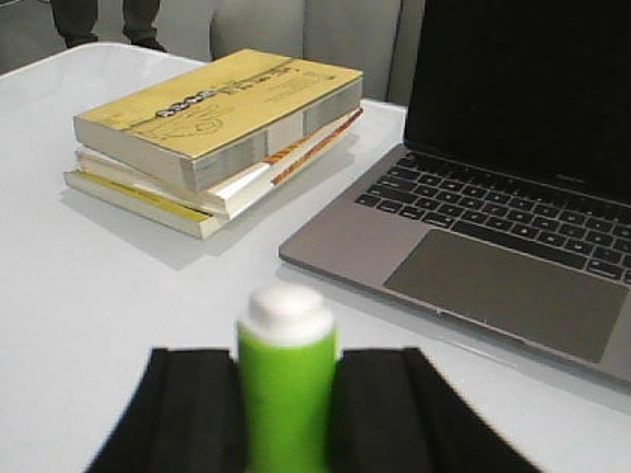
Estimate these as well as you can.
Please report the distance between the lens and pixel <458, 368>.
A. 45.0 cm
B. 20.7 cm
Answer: A.
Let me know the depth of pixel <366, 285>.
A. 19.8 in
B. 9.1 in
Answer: A.
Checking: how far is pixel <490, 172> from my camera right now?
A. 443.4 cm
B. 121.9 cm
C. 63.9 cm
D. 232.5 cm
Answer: C.
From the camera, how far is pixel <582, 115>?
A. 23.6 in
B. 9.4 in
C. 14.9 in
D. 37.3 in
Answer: A.
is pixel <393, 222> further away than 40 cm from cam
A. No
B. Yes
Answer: B.
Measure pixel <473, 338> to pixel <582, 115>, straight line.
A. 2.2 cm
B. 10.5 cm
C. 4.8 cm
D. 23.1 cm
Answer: D.
